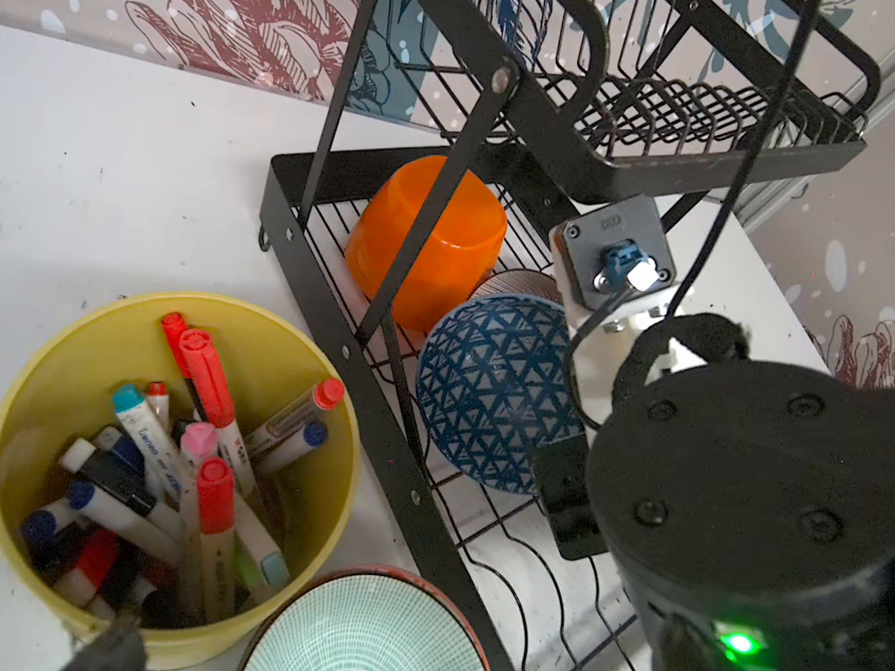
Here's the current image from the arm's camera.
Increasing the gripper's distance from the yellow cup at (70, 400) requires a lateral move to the right.
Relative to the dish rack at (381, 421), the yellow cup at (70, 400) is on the left in the image.
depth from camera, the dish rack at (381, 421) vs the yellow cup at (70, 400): farther
